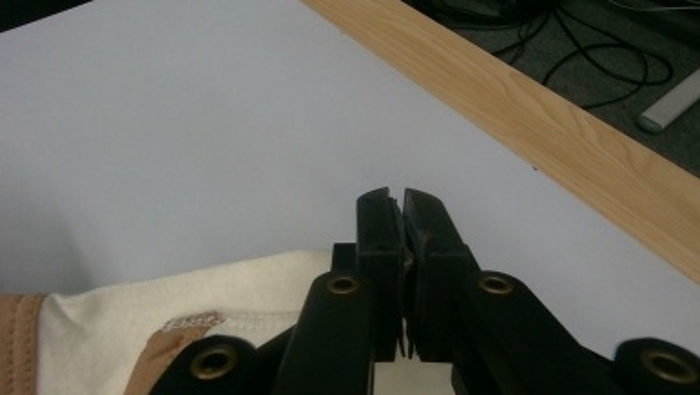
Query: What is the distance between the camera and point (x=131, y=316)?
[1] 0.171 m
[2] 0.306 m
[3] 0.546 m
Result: 1
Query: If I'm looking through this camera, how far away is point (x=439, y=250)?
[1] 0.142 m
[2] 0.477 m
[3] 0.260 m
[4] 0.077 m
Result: 4
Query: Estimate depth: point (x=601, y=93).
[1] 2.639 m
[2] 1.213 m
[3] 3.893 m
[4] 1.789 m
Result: 2
